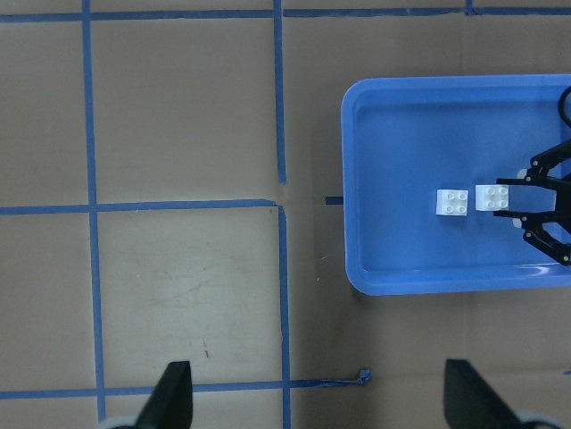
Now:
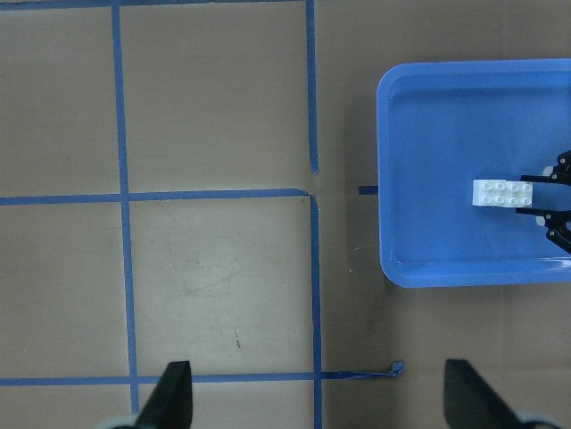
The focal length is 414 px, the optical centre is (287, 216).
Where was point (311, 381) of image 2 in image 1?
[280, 389]
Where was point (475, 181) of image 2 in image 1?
[438, 191]
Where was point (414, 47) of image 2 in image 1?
[378, 63]
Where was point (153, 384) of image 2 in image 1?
[121, 396]
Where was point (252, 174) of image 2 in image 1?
[221, 185]
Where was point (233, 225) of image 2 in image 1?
[202, 235]
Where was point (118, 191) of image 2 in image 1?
[86, 202]
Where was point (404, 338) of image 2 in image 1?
[371, 346]
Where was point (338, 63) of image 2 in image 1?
[305, 76]
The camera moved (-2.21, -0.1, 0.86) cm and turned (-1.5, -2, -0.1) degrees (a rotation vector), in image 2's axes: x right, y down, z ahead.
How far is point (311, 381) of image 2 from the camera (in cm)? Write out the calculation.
In image 1: (280, 389)
Lens distortion: small
With the camera's turn undone = (280, 389) rotated by (1.5, 2, 0.1) degrees = (294, 376)
Shift in x = 294 - 311 = -17 px
Pixels from centre = 294 - 287 = 7 px
Depth = (focal length * move right - pixels from centre * move ahead) / shift = (414 * (-2.21) - 7 * 0.86) / (-17) = (-914.94 - 6.02) / (-17) = -920.96 / (-17) = 54.2 cm
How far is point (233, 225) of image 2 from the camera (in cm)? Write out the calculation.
In image 1: (202, 235)
Lens distortion: small
With the camera's turn undone = (202, 235) rotated by (1.5, 2, 0.1) degrees = (217, 224)
Shift in x = 217 - 233 = -16 px
Pixels from centre = 217 - 287 = -70 px
Depth = (focal length * move right - pixels from centre * move ahead) / shift = (414 * (-2.21) - (-70) * 0.86) / (-16) = (-914.94 - (-60.2)) / (-16) = -854.74 / (-16) = 53.4 cm
